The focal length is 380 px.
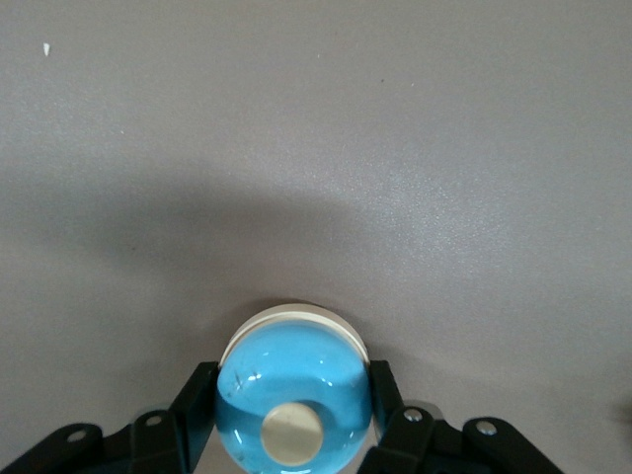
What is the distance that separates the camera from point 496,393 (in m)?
0.172

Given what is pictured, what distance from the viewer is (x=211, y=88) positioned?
0.161 metres

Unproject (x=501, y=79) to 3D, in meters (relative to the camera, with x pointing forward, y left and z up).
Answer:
(0.164, -0.079, 0.069)

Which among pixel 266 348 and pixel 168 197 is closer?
pixel 266 348

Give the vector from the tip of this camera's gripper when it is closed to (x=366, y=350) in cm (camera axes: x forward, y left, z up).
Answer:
(0.5, -3.2, 1.0)

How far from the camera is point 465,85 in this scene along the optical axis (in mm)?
164

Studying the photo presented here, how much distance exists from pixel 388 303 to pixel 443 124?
81 mm

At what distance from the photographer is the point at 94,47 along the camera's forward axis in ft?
0.523

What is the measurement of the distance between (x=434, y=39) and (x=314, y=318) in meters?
0.127

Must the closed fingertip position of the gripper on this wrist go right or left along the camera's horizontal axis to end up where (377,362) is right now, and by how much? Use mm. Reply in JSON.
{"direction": "right", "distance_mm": 34}

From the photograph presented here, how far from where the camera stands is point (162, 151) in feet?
0.532

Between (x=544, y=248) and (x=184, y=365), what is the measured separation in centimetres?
16.8

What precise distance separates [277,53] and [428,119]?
0.070m

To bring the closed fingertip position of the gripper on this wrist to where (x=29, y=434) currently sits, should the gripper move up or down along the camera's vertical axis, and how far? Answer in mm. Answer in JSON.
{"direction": "down", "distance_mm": 27}

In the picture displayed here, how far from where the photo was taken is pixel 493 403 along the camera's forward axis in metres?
0.172

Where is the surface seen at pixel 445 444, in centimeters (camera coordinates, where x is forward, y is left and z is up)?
(10.5, -3.5, -5.7)

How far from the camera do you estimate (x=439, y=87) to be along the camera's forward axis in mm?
164

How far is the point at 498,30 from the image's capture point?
0.534 ft

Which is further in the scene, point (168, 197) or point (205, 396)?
point (168, 197)

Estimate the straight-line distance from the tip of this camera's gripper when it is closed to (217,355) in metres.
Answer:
0.035

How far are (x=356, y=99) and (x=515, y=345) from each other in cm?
13.0

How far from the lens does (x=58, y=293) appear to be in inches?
6.47

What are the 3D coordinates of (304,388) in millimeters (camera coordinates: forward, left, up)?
(124, 4, -49)

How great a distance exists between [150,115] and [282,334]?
10.8cm
